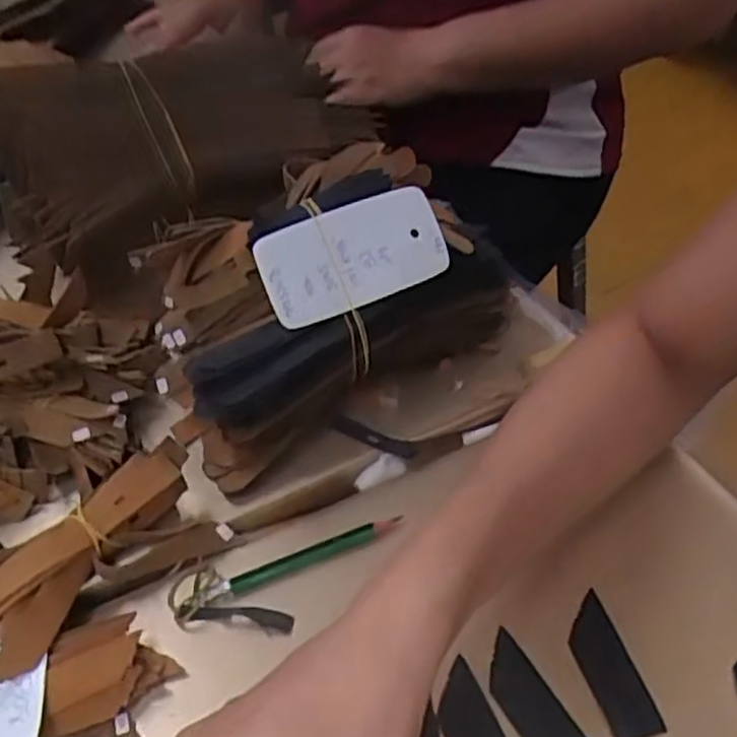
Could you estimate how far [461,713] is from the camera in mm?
322

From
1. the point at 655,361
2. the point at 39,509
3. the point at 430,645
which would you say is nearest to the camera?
the point at 430,645

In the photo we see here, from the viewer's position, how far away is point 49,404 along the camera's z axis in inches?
16.33

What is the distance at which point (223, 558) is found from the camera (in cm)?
38.6

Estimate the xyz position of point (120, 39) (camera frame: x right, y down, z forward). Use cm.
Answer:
(-29.8, -39.6, 92.7)

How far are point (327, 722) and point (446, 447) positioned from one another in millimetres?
210

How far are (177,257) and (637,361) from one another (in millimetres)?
263

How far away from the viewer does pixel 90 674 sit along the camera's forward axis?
325mm

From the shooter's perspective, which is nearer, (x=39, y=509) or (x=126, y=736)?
(x=126, y=736)

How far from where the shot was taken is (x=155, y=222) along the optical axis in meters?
0.55

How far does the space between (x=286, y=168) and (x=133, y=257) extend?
0.394 feet

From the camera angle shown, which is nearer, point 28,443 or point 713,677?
point 713,677

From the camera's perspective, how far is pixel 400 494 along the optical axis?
1.358ft

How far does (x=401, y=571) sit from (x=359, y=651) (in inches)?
1.31

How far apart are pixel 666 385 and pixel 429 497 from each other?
13.2cm

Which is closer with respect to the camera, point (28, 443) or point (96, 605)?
point (96, 605)

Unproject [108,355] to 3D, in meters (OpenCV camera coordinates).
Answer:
(-0.149, -0.007, 0.442)

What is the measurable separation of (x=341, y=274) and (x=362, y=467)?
0.11 meters

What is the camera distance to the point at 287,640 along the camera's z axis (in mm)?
354

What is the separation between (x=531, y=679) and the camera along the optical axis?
0.33 m

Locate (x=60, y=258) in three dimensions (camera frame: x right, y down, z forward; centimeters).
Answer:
(-19.6, -7.0, 49.1)

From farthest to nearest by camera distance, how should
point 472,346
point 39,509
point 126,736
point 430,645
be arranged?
point 472,346, point 39,509, point 126,736, point 430,645

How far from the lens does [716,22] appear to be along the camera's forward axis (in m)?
0.65
